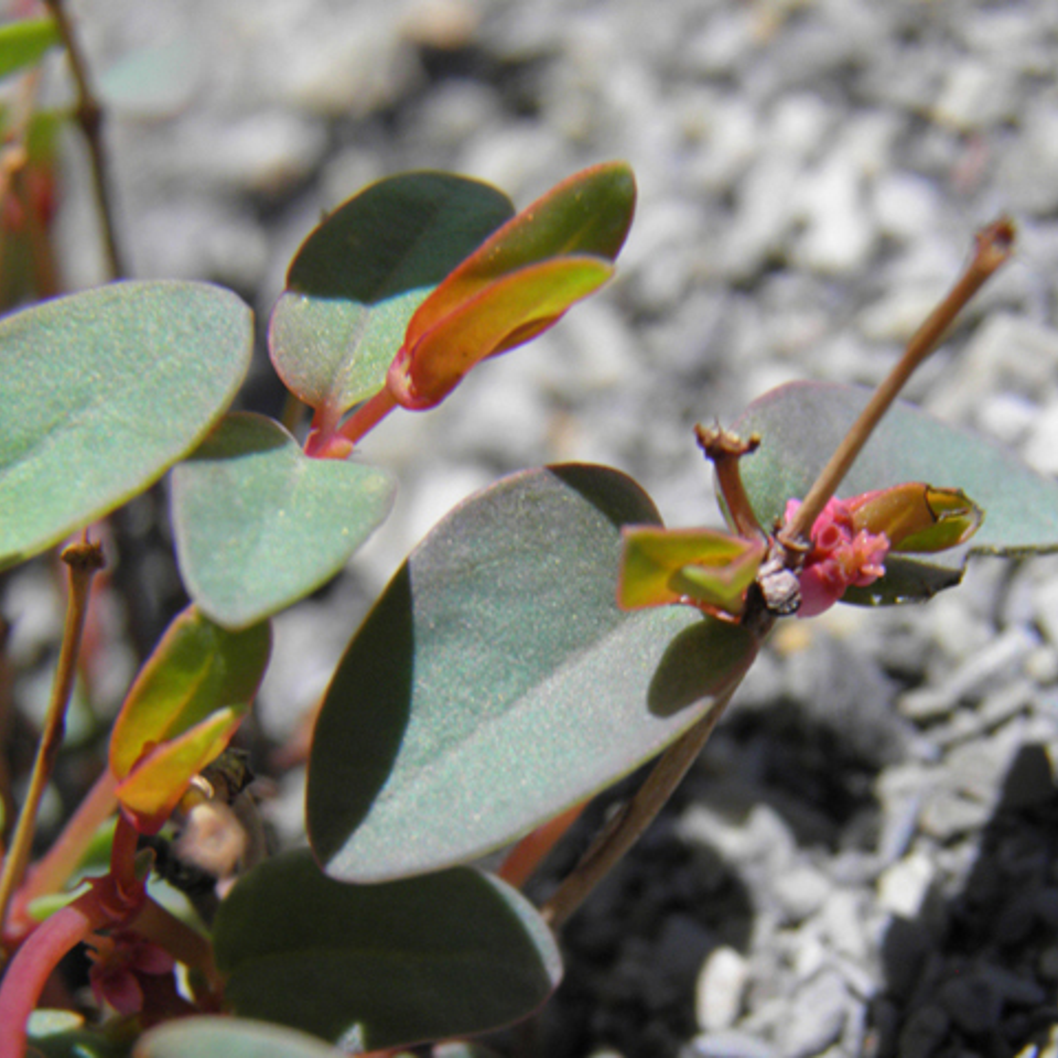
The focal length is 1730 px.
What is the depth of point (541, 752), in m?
0.040
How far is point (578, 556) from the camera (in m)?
0.042
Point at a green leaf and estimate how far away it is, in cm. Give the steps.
Position in the image: (505, 682)
Edges: (316, 854), (660, 523)
Size in pixels = √((660 − 316)² + (854 − 523)²) = 477 px
Real size ≈ 1.1 cm
Depth = focal length × real size / size in pixels = 1730 × 1.1 / 477 = 4.0 cm
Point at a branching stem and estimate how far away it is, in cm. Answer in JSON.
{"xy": [49, 748], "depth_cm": 4.5}
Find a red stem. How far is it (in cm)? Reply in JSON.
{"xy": [67, 847], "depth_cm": 5.0}
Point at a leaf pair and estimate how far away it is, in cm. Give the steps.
Position in the image: (439, 283)
Edges: (272, 353), (633, 199)
Size in pixels = √((633 − 272)² + (353 − 199)²) = 392 px
Real size ≈ 1.0 cm
Depth = focal length × real size / size in pixels = 1730 × 1.0 / 392 = 4.4 cm
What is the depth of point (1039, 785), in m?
0.056
